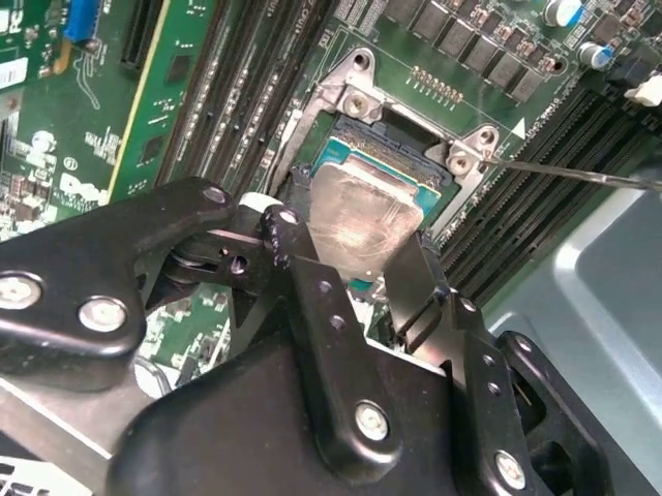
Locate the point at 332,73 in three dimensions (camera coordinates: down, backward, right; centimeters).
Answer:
(-6.0, -14.2, 0.1)

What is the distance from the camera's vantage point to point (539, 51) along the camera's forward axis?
0.456 feet

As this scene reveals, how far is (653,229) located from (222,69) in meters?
0.170

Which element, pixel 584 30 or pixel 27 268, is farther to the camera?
pixel 584 30

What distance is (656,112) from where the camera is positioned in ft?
0.454

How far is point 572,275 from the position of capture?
0.176 meters

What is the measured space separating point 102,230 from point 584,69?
0.159 meters

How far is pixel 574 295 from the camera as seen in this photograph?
171 millimetres

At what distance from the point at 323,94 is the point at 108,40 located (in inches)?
2.94

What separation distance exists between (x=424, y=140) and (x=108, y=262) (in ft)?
0.402

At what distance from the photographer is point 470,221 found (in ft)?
0.572

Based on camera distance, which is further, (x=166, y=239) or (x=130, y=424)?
(x=166, y=239)

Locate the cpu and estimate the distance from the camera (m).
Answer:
(361, 213), 0.144 m

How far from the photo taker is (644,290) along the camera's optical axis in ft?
0.486

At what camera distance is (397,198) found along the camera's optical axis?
0.464ft

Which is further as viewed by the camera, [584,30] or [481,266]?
[481,266]

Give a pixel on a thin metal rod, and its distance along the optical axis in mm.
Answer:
[569,174], 121 mm

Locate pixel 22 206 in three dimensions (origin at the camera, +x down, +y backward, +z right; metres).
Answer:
(-0.017, -0.172, -0.130)

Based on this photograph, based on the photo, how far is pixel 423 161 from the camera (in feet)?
0.520
